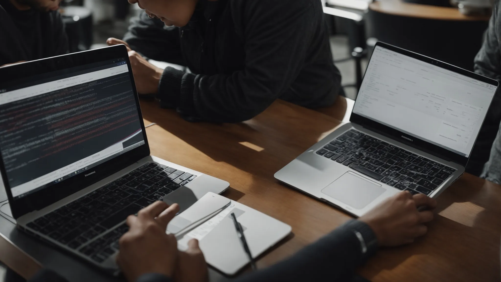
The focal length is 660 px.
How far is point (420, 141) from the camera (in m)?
1.29
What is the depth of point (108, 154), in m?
1.19
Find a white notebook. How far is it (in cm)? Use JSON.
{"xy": [228, 239], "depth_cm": 106.4}
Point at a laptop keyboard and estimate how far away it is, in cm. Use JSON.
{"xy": [108, 210], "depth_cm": 110.7}
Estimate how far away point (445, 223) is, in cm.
113.9
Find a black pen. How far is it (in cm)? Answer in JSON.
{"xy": [243, 240], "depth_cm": 104.9}
